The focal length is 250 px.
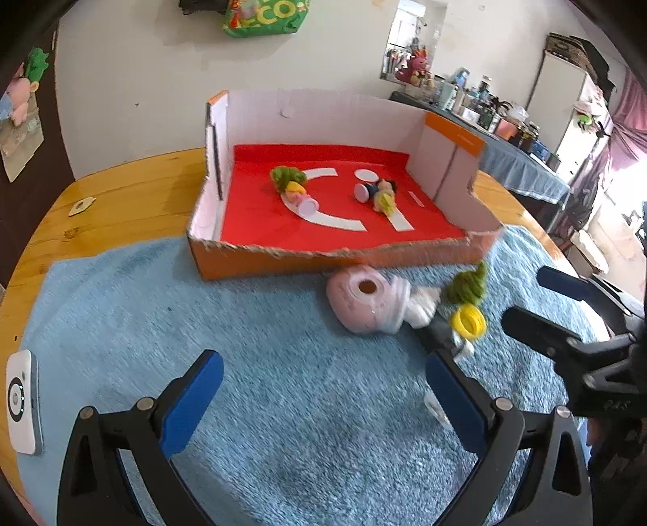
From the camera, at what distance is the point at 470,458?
116 mm

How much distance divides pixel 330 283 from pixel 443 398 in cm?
10.8

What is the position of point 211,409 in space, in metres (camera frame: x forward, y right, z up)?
(0.122, -0.067, -0.077)

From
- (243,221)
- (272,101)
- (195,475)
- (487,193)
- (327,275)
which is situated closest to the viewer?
(195,475)

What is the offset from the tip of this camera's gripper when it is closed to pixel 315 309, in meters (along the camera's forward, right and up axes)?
(0.046, -0.006, 0.014)

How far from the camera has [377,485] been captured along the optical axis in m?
0.106

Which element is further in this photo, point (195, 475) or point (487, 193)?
point (487, 193)

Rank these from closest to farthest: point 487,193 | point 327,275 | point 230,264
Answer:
1. point 230,264
2. point 327,275
3. point 487,193

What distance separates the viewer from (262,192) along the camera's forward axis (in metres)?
0.257

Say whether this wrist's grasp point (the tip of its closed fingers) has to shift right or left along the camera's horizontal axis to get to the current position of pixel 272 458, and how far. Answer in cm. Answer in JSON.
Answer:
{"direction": "left", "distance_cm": 2.9}

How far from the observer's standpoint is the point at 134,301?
0.506 ft

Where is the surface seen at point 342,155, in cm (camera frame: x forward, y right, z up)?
(31.9, 2.6, 17.6)

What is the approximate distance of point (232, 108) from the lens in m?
0.234

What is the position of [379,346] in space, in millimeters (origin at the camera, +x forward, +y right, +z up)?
(165, 38, -46)

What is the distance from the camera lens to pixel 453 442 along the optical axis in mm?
124

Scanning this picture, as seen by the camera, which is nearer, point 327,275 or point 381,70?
point 327,275

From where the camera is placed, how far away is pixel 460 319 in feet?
0.587

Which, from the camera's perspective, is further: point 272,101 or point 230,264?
point 272,101

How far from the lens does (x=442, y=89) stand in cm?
83.3

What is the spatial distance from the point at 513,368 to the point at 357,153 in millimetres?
326

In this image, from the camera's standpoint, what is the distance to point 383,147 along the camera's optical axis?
317mm

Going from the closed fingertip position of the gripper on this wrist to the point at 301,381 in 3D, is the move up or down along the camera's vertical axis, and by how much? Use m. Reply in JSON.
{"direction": "down", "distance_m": 0.027}

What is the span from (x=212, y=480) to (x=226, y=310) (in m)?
0.116

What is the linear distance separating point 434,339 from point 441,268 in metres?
0.095

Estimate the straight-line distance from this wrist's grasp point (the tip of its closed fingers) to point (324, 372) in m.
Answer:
0.030

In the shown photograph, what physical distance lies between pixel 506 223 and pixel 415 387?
1.164 ft

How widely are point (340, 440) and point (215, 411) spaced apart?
0.248 ft
